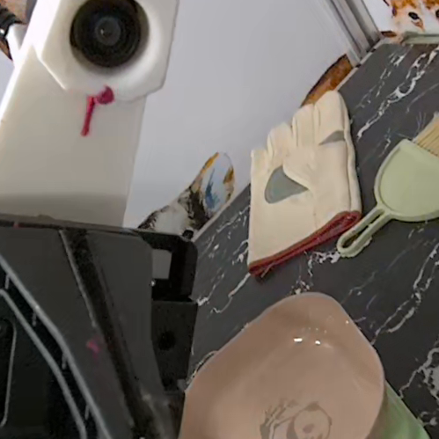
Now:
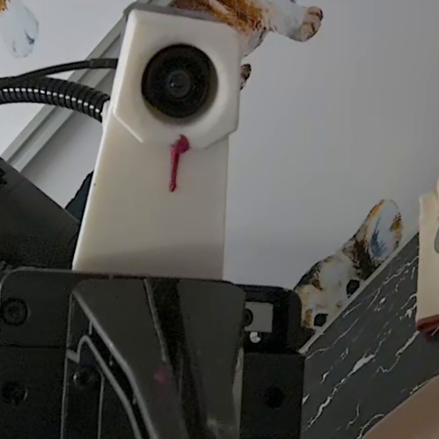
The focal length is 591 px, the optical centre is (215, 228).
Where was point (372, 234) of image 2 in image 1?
[206, 186]
